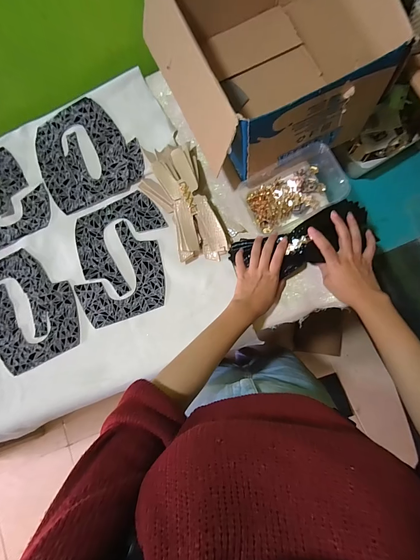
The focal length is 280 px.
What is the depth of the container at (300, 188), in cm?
50.9
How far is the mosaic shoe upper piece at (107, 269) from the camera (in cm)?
55.6
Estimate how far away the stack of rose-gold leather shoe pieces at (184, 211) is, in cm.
53.1
